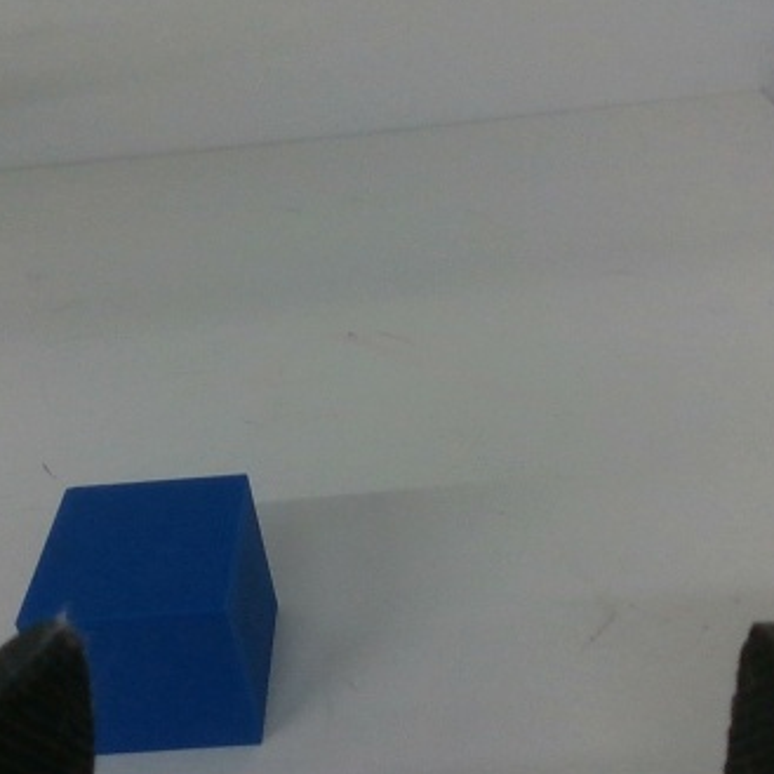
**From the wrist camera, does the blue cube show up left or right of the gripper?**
left

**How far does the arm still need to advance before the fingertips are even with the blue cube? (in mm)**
128

